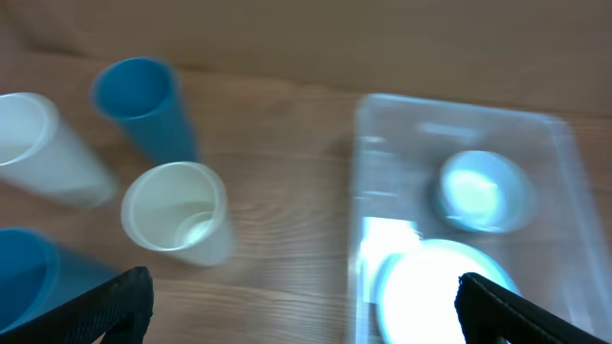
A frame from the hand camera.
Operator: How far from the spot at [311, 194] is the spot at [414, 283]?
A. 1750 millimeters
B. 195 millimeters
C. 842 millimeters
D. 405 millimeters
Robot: B.
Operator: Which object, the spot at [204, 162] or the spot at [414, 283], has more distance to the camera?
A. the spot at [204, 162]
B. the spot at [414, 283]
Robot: A.
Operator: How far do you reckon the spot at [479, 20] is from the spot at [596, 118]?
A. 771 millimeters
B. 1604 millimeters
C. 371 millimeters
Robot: C.
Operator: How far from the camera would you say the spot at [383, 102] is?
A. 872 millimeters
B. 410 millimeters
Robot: B.
